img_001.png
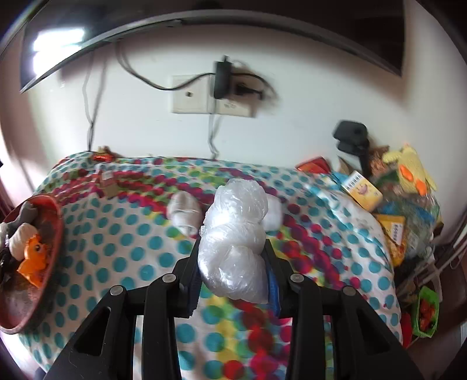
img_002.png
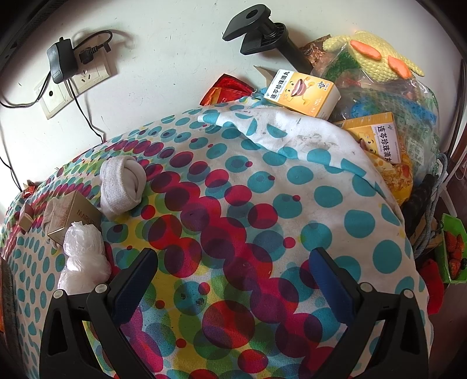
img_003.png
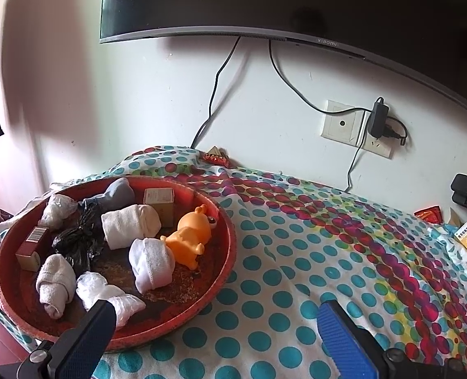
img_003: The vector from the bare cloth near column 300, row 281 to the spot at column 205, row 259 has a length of 128 millimetres.
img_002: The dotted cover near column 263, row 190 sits 155 millimetres from the camera.
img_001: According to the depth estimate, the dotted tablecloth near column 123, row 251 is 226 millimetres from the camera.
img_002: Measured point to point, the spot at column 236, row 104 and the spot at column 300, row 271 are 271 millimetres apart.
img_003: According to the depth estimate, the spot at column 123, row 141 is 685 millimetres from the camera.
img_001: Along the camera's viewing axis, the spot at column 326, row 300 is 64 millimetres out.
